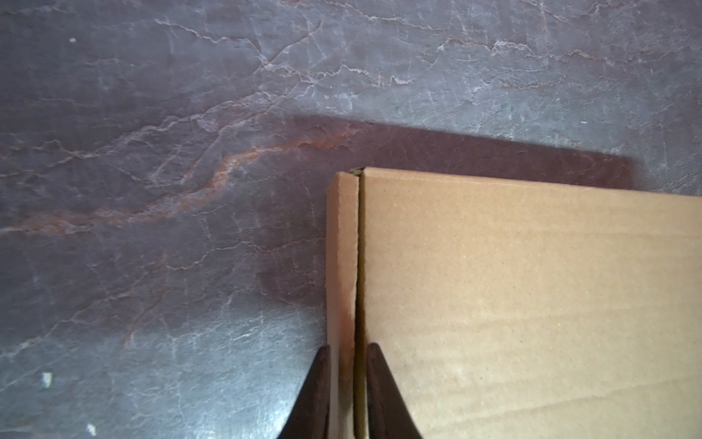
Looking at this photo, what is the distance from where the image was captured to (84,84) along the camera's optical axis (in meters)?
0.123

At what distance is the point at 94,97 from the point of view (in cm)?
12.4

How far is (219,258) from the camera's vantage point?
133 millimetres

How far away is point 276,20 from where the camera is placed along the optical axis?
0.150 meters

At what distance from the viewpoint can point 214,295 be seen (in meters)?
0.131

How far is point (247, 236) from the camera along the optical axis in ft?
0.451

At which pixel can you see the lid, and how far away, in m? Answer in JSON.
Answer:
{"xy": [513, 284], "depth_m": 0.116}

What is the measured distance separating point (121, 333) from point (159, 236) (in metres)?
0.047

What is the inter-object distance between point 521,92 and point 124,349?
0.300 m

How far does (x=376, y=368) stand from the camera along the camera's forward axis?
79 mm

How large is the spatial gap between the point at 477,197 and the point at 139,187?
16.7 cm

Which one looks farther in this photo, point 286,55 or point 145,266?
point 286,55

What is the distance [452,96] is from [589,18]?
0.565 feet

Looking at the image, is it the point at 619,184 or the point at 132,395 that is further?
the point at 619,184

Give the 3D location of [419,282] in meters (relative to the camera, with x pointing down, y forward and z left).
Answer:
(0.025, 0.103, -0.030)

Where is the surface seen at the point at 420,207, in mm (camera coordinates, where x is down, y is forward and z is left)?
(-4, 107, -31)

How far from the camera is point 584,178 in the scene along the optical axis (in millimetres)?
207

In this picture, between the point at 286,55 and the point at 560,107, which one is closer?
the point at 286,55

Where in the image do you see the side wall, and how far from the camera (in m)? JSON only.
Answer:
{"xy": [342, 247], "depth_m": 0.098}
